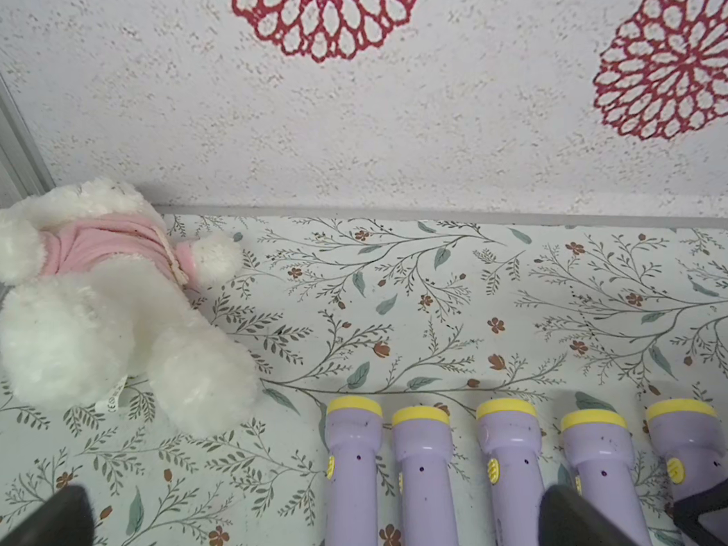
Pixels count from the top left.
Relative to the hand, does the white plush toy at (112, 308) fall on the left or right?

Left.

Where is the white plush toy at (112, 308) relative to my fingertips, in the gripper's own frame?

131 mm to the left, 78 mm down and 182 mm forward.

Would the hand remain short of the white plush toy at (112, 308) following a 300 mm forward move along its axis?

No.

